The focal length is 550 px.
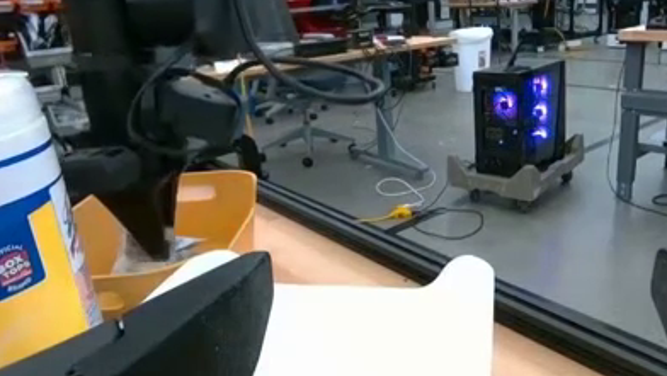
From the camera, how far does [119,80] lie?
14.59 inches

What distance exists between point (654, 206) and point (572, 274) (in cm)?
80.9

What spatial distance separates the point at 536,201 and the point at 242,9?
2557 millimetres

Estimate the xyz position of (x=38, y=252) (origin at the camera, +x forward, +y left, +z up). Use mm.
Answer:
(188, 92, -20)

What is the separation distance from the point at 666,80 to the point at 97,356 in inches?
124.46

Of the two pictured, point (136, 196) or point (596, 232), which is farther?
point (596, 232)

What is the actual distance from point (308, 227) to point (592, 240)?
1.955m

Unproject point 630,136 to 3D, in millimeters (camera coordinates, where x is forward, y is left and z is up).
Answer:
(2336, -1344, 230)

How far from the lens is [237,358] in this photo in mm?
93

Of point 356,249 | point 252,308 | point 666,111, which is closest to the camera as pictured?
point 252,308

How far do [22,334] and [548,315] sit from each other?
0.322 metres

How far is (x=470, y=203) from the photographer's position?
2799 mm

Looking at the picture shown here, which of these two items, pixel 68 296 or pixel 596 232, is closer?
pixel 68 296

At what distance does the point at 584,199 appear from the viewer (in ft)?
8.625

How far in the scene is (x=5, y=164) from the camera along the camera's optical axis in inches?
7.09

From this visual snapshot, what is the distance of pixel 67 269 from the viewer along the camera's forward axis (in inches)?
7.62

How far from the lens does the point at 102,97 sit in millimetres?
375

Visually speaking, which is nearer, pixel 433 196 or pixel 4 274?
pixel 4 274

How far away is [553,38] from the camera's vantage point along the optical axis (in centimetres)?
451.7

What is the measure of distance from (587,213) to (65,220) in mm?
2620

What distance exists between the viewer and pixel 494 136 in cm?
282.0

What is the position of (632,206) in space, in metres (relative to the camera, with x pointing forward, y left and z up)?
(2.492, -1.439, -0.092)

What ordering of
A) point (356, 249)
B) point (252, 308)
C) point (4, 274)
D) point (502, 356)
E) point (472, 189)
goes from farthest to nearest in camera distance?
1. point (472, 189)
2. point (356, 249)
3. point (502, 356)
4. point (4, 274)
5. point (252, 308)
